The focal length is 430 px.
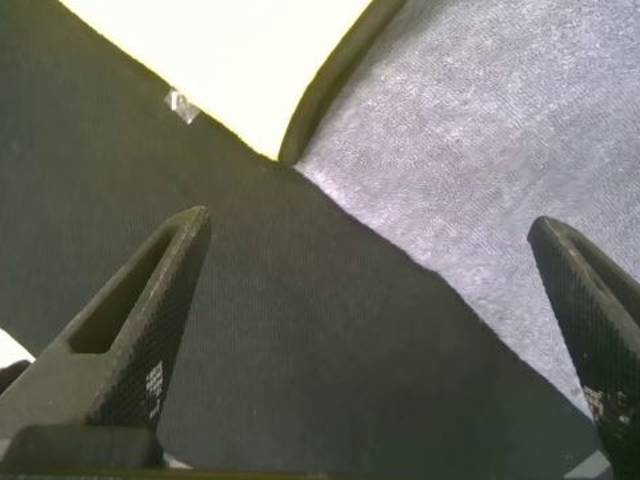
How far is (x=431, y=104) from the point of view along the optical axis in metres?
0.210

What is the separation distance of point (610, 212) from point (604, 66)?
0.235ft

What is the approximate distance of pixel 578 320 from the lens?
0.097 m

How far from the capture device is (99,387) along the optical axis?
0.071 metres

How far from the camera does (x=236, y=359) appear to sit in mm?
254

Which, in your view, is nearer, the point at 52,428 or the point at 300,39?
the point at 52,428

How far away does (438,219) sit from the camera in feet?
0.713

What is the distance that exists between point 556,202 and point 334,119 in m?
0.120

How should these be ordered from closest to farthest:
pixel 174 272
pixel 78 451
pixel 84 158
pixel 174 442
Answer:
pixel 78 451, pixel 174 272, pixel 84 158, pixel 174 442

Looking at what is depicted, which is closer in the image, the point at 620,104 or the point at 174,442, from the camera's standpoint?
the point at 620,104

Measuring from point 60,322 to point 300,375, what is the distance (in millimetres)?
143

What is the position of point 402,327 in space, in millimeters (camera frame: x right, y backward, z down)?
(47, -245, 50)

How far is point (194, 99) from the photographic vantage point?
0.209 meters

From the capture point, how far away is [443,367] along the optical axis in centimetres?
24.9

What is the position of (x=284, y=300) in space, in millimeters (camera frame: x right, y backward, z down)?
(-20, -245, 34)

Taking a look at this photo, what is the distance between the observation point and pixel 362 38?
0.645ft

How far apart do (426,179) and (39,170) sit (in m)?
0.205

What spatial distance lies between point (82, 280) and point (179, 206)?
7.3 centimetres

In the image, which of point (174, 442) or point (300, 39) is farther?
point (174, 442)

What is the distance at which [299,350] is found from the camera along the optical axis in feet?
0.823

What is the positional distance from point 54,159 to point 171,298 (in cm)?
18.3

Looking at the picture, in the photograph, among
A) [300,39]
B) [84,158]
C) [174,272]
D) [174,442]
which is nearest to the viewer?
[174,272]

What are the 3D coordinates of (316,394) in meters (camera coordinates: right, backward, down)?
(-0.002, -0.256, 0.092)
